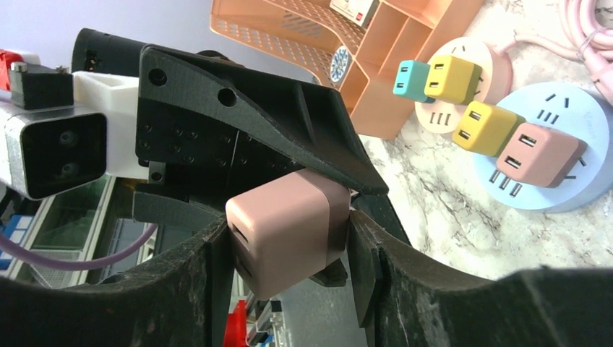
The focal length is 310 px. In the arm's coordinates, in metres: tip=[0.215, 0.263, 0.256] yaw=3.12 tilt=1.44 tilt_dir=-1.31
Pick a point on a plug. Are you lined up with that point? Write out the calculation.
Plug: pixel (488, 124)
Where the gripper would land if lowered vertically: (579, 244)
Gap right in the image ≈ -0.004 m
Gap up in the image ≈ 0.093 m
Image right, in the arm's axes = (cos(yaw), sin(yaw)) = (cos(3.12), sin(3.12)) = (-1.000, 0.022)
Image up, in the arm's axes = (-sin(yaw), cos(yaw)) = (-0.022, -1.000)
Move = gap right · image right + gap up · image up = -0.004 · (-1.000, 0.022) + 0.093 · (-0.022, -1.000) = (0.002, -0.093) m
Goal = tip + move = (0.215, 0.263) + (0.002, -0.093) = (0.217, 0.170) m
Distance to move = √(0.002² + (-0.093)²) = 0.093 m
Lined up (within 0.02 m)? 0.093 ≥ 0.02, so no
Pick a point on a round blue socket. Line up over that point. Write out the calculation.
Round blue socket: pixel (558, 106)
Where the gripper would land if lowered vertically: (579, 244)
Gap right in the image ≈ 0.030 m, ignoring height (the point only appears left of the landing spot because of the viewpoint)
Gap up in the image ≈ 0.101 m
Image right, in the arm's axes = (cos(yaw), sin(yaw)) = (cos(3.12), sin(3.12)) = (-1.000, 0.022)
Image up, in the arm's axes = (-sin(yaw), cos(yaw)) = (-0.022, -1.000)
Move = gap right · image right + gap up · image up = 0.030 · (-1.000, 0.022) + 0.101 · (-0.022, -1.000) = (-0.032, -0.100) m
Goal = tip + move = (0.215, 0.263) + (-0.032, -0.100) = (0.183, 0.163) m
Distance to move = √((-0.032)² + (-0.100)²) = 0.105 m
Lined up already (within 0.02 m)? 0.105 ≥ 0.02, so no
